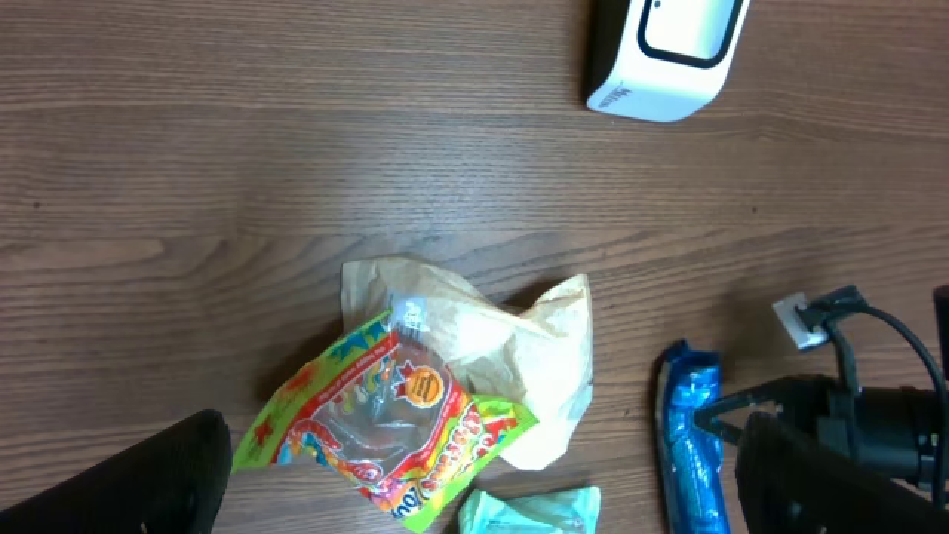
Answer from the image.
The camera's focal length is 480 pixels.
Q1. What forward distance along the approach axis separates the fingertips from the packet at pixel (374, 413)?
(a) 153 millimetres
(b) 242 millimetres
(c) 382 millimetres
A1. (a) 153 millimetres

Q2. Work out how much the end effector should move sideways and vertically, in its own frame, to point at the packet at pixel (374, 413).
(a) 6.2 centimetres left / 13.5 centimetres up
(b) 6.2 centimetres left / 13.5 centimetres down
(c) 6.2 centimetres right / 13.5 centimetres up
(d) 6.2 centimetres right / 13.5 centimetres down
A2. (b) 6.2 centimetres left / 13.5 centimetres down

